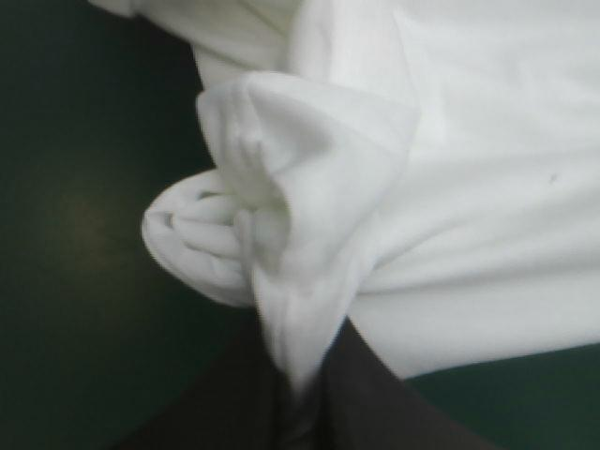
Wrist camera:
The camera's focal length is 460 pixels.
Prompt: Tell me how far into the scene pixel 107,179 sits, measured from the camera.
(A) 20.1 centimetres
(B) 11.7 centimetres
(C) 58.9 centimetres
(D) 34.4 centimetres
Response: (A) 20.1 centimetres

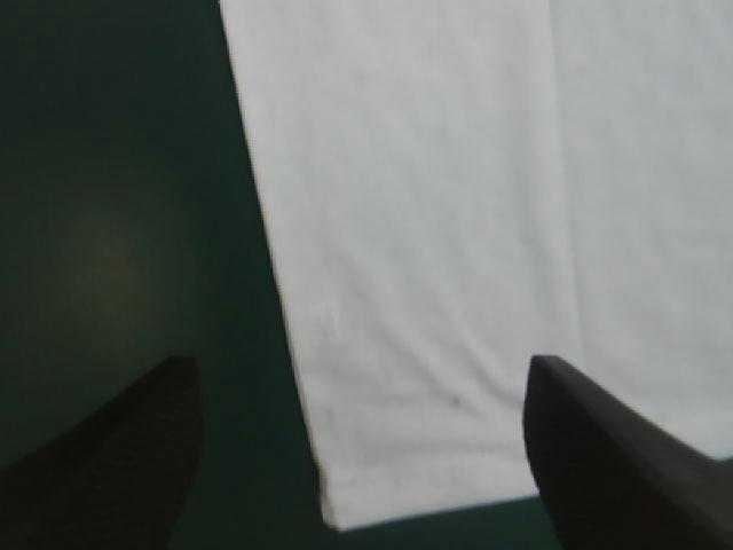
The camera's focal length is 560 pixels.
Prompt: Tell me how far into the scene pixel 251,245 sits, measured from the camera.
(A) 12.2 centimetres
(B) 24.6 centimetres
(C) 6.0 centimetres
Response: (B) 24.6 centimetres

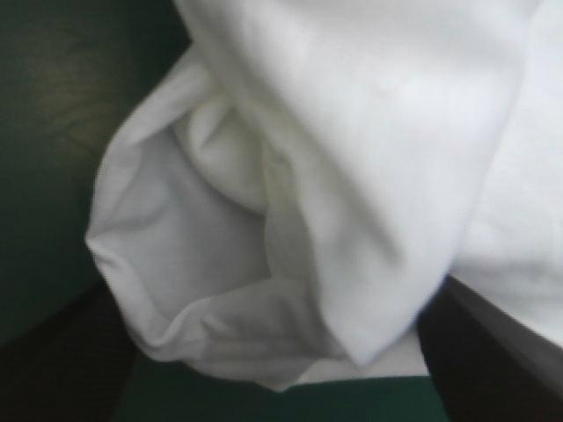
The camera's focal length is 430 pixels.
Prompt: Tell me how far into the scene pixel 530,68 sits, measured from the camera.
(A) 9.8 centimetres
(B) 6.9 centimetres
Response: (A) 9.8 centimetres

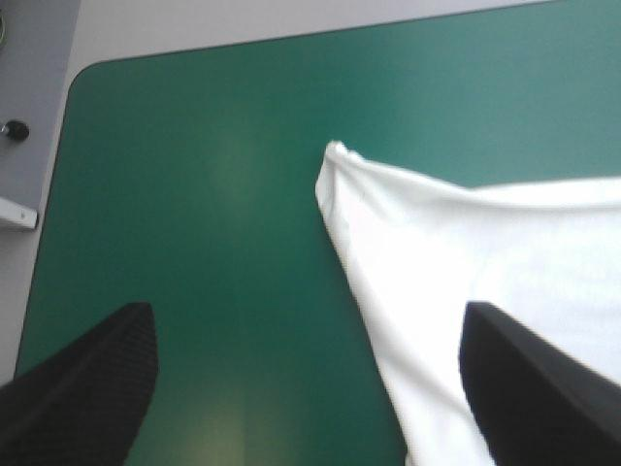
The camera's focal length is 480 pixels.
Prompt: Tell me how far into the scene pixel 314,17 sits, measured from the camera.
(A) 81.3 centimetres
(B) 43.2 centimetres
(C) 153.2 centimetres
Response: (B) 43.2 centimetres

